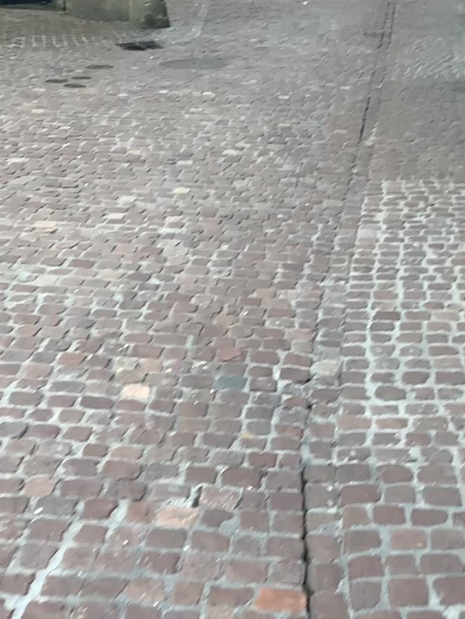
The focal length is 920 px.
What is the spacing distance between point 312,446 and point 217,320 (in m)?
0.96

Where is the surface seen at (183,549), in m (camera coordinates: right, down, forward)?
(-0.12, 0.61, 2.34)

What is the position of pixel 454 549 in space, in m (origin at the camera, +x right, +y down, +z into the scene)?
(0.56, 0.60, 2.29)

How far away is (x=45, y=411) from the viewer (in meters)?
2.98

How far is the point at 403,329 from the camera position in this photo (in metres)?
3.51

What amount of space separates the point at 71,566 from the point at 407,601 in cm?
81

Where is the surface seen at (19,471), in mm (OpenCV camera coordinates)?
(-603, 461, 2657)

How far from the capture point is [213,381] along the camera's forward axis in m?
3.17

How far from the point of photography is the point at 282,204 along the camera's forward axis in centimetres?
492

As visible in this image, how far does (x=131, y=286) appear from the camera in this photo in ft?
12.9

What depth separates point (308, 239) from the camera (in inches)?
175

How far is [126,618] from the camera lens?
2.11 m

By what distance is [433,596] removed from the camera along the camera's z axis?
214 cm

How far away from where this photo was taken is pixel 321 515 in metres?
2.47

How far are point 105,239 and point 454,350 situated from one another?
1895 millimetres
